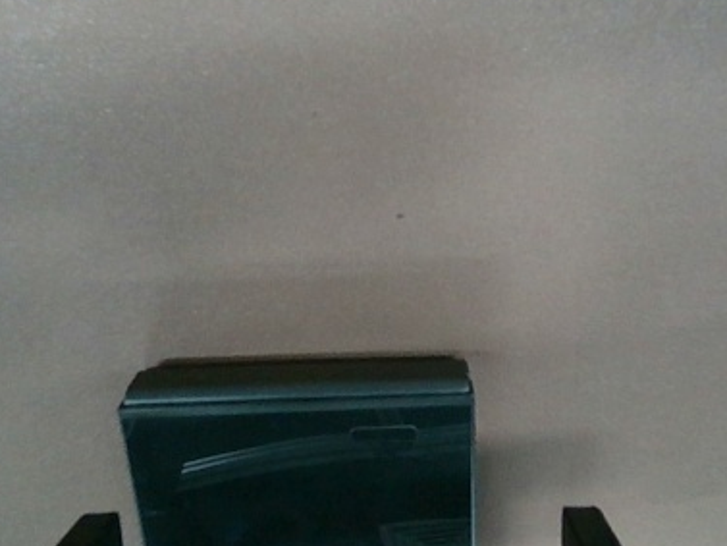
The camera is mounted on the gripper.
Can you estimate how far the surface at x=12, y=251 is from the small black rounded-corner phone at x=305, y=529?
83 millimeters

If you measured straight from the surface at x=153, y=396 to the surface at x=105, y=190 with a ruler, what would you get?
42 millimeters

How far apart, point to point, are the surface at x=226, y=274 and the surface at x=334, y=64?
48 millimeters

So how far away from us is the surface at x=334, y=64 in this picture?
140 millimeters

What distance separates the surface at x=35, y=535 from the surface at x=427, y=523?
96 millimeters

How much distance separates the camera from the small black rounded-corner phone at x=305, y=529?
154 millimeters

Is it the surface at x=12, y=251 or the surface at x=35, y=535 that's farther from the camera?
The surface at x=35, y=535

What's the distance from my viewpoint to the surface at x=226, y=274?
156 millimeters

